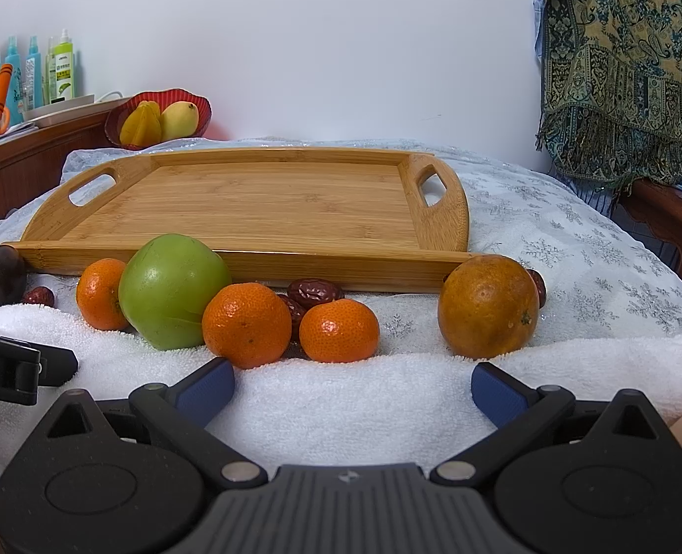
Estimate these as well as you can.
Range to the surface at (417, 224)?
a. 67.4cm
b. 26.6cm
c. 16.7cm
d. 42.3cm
b. 26.6cm
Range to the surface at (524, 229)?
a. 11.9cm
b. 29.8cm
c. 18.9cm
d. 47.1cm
b. 29.8cm
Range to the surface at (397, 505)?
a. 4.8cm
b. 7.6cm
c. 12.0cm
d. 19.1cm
a. 4.8cm
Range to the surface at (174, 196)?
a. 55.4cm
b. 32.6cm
b. 32.6cm
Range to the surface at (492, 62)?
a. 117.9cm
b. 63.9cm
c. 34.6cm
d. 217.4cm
b. 63.9cm
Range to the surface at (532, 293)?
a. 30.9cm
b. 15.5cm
b. 15.5cm
